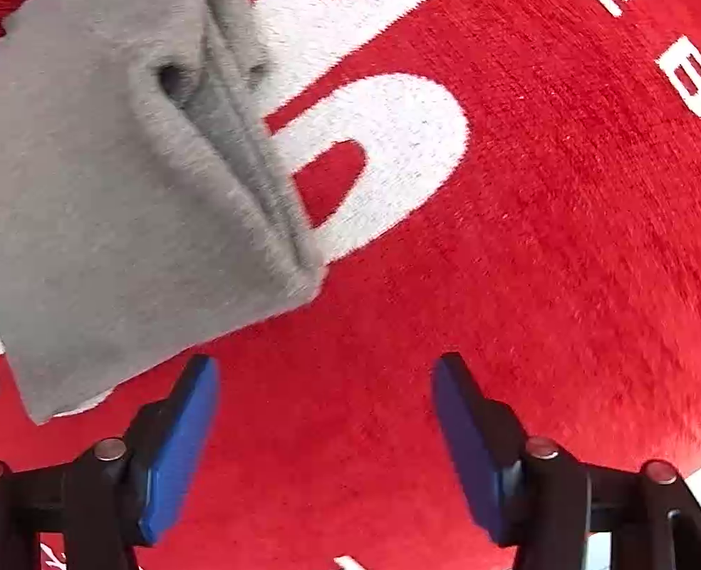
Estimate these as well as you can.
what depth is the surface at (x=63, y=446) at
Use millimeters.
221
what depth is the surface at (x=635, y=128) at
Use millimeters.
120
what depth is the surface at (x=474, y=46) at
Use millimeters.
133
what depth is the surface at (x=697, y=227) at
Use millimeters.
117
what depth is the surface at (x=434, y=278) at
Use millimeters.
146
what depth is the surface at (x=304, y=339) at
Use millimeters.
161
